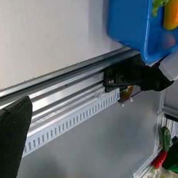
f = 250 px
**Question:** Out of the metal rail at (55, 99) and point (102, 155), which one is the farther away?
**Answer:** Point (102, 155) is further away.

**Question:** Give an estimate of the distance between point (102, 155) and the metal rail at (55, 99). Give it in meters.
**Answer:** It's about 0.298 metres.

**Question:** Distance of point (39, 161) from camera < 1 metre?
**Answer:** yep

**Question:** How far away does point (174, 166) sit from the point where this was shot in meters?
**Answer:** Point (174, 166) sits about 1.602 metres away.

